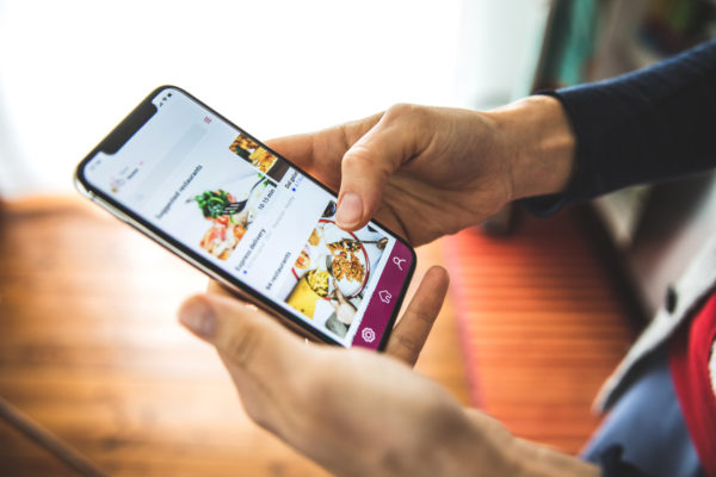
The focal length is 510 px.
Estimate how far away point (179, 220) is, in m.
0.199
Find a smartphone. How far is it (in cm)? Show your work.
Pixel: (247, 220)
Endpoints: (111, 131), (395, 315)
Size in the image = sqrt((395 - 111)**2 + (315 - 131)**2) = 338 px
Actual size ~ 14.3 cm
Depth = focal length * actual size / size in the image = 510 * 14.3 / 338 = 21.6 cm
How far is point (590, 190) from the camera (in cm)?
25.7
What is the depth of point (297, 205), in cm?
22.9
